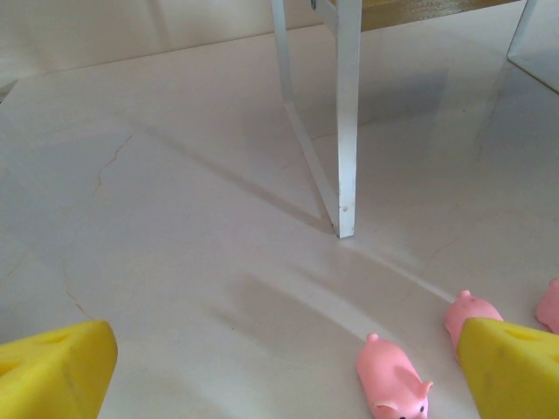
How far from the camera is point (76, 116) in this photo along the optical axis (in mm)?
438

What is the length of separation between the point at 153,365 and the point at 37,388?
165mm

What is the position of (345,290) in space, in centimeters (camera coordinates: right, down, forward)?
(4.5, 5.6, 23.7)

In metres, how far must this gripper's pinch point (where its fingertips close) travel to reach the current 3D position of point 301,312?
0.14

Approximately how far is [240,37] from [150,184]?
1.122ft

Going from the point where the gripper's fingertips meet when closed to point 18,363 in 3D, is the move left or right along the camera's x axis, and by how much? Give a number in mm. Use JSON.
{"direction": "left", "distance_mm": 55}

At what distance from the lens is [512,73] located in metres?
0.40

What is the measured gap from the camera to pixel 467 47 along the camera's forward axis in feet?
1.47

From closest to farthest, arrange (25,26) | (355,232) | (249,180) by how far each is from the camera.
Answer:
(355,232)
(249,180)
(25,26)

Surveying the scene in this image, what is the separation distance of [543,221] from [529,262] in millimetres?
43

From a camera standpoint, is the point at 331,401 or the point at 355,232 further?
the point at 355,232

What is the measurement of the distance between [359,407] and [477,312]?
0.278 feet

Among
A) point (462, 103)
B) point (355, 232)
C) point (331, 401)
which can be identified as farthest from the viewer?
point (462, 103)

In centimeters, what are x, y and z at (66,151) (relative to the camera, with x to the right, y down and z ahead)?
(-24.2, -6.5, 38.7)

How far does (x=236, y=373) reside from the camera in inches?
8.17

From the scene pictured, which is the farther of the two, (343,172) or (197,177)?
(197,177)

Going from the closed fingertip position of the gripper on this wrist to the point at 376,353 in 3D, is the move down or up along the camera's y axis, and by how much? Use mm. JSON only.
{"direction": "down", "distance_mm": 43}

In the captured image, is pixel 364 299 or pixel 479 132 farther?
pixel 479 132

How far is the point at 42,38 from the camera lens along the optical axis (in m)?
0.50

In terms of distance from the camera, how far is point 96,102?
1.498 feet

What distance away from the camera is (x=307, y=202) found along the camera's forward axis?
294 mm

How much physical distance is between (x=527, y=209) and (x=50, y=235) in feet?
1.31

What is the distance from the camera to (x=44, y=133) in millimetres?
419

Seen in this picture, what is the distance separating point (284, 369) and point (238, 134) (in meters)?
0.25

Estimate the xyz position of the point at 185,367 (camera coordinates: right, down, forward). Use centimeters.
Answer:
(-5.9, 9.9, 21.3)

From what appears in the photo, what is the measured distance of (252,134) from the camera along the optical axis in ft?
1.21

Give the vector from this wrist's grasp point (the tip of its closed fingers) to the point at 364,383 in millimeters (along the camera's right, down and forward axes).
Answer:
(43, 58, 87)
